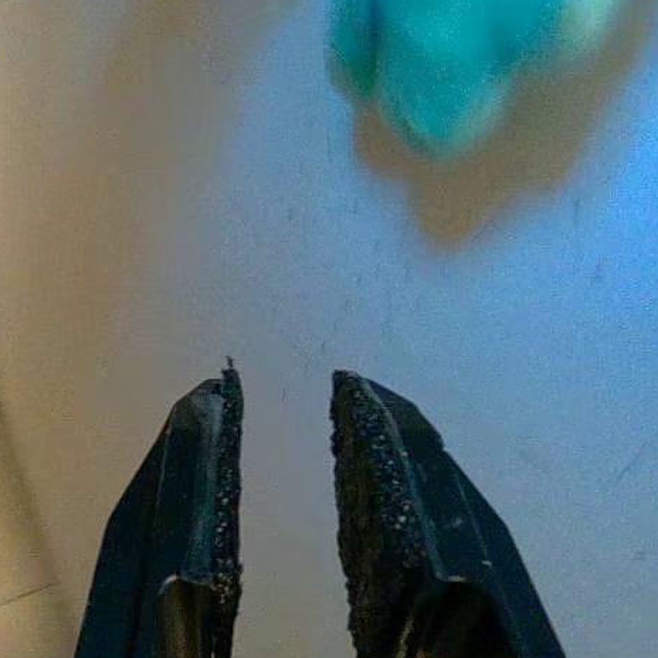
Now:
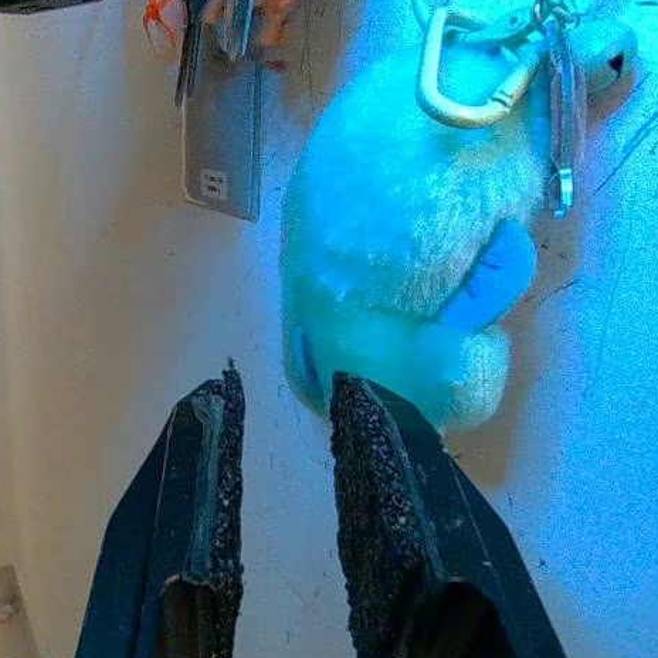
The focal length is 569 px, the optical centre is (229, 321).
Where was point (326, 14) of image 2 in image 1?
out of view
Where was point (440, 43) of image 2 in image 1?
out of view
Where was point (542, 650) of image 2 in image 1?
on the gripper
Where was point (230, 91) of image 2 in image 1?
out of view
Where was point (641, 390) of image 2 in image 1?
out of view
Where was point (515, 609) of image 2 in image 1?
on the gripper
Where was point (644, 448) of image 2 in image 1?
out of view
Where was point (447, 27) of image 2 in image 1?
out of view
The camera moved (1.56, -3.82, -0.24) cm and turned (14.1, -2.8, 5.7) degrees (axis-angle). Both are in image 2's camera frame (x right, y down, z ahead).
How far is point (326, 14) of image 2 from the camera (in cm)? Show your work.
In image 1: out of view, so can't triangulate
Estimated depth ≈ 19.4 cm
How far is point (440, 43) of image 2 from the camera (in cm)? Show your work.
In image 1: out of view, so can't triangulate
Estimated depth ≈ 11.3 cm
